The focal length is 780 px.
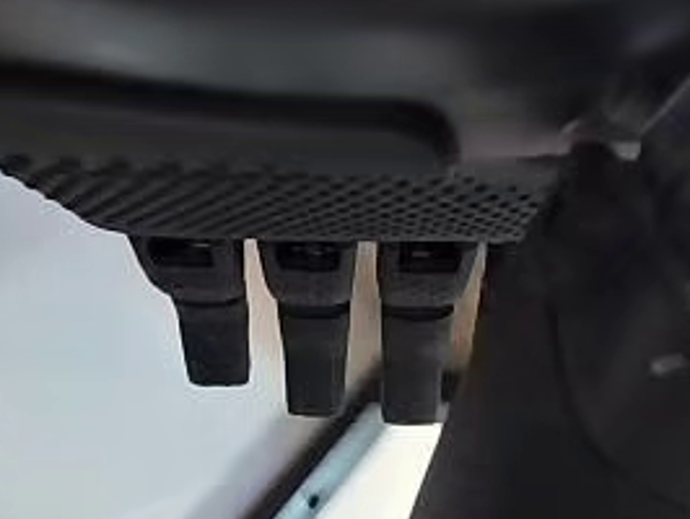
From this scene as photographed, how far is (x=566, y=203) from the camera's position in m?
0.055

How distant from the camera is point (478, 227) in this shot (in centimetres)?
9.3

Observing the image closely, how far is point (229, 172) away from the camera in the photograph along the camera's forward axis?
81 millimetres

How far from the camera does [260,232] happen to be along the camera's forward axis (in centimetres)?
9.7

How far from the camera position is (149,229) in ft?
0.324

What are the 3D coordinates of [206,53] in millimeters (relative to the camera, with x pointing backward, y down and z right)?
(-54, -13, -9)

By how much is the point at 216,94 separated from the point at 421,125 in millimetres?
14

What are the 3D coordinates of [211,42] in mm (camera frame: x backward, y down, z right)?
(-53, -13, -8)

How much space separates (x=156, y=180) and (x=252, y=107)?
3.0cm

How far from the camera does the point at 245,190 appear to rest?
0.283 feet

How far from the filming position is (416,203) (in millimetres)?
87

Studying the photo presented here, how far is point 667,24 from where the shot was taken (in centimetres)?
4.9

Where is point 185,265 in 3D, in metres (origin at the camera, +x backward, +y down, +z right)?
(-0.146, 0.002, -0.029)

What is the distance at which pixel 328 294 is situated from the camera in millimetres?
161

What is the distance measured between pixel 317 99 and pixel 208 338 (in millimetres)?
123
